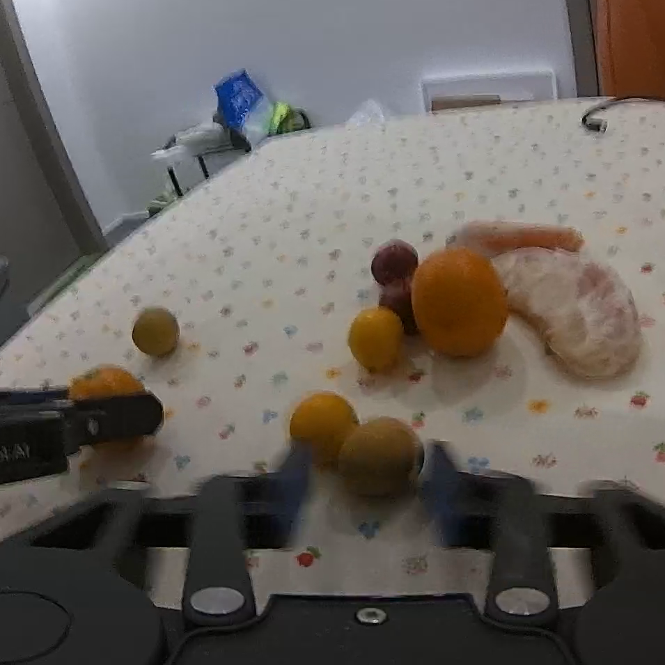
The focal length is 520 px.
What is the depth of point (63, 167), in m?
2.30
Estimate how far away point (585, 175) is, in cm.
33.3
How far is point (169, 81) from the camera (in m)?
2.02
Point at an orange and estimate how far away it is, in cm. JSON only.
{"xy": [459, 299], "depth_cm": 20.1}
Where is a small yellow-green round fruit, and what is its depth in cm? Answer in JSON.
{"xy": [381, 452], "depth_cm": 16.2}
